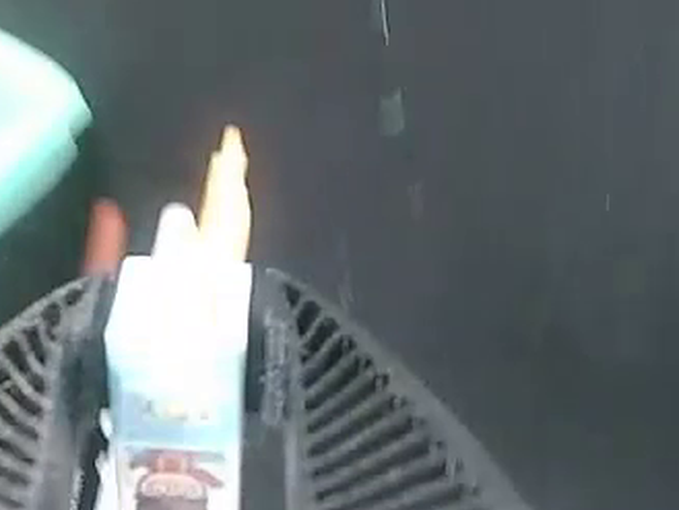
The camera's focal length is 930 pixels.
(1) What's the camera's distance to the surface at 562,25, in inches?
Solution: 13.2
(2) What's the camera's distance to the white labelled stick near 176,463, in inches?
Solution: 5.1
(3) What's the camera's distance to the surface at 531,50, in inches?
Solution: 13.1
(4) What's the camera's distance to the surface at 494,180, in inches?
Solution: 12.6
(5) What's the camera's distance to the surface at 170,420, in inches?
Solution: 5.0
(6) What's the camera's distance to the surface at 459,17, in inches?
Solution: 12.9
